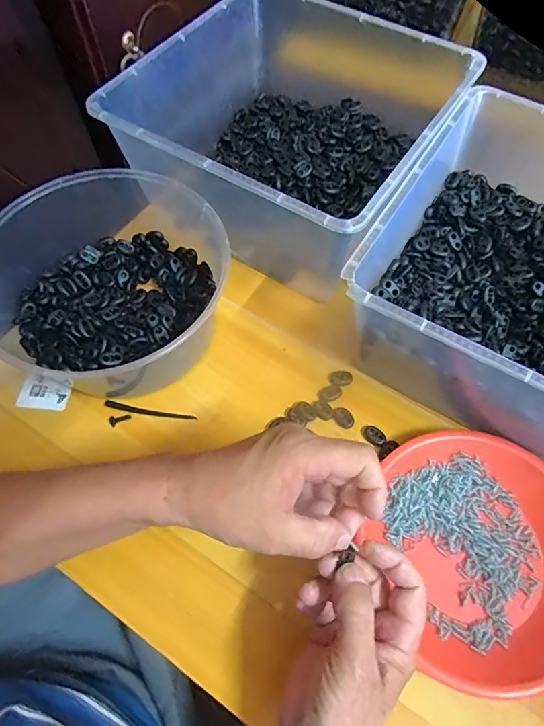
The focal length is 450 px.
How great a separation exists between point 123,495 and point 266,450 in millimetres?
93

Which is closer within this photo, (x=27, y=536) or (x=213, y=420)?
(x=27, y=536)

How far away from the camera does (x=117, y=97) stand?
0.46 meters

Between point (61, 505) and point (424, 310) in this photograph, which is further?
point (424, 310)

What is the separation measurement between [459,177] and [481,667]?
18.30 inches

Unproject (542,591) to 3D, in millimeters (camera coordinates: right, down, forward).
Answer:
(220, 187, 360)

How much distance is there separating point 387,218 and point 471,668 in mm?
354

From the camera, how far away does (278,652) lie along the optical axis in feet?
1.16

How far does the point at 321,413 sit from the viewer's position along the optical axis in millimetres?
437

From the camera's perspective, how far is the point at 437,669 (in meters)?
0.33

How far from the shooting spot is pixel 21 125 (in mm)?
578

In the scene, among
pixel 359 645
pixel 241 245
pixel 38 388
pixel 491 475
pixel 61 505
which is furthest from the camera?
pixel 241 245

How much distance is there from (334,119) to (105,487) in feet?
1.67

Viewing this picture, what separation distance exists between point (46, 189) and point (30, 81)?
19.9 centimetres

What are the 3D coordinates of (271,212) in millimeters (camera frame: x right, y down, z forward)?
(0, -165, 504)

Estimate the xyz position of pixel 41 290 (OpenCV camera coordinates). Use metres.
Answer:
(-0.232, -0.073, 0.465)

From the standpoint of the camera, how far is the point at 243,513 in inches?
10.37

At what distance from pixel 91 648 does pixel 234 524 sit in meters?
0.26

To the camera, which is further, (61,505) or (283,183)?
(283,183)

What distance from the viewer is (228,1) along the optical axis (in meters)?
0.53

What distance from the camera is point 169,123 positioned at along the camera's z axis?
0.54 metres

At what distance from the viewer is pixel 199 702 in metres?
0.39

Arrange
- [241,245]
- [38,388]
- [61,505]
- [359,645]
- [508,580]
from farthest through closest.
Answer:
1. [241,245]
2. [38,388]
3. [508,580]
4. [61,505]
5. [359,645]
